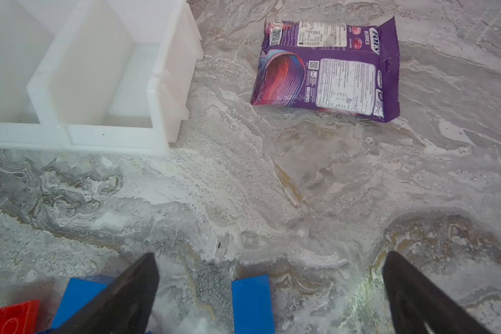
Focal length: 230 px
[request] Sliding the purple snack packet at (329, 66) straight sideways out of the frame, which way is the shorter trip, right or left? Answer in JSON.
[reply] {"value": "right"}
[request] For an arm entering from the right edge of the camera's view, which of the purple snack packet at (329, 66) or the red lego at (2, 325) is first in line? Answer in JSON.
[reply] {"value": "the purple snack packet"}
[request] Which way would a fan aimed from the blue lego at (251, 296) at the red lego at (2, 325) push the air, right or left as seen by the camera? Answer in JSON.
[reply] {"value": "left"}
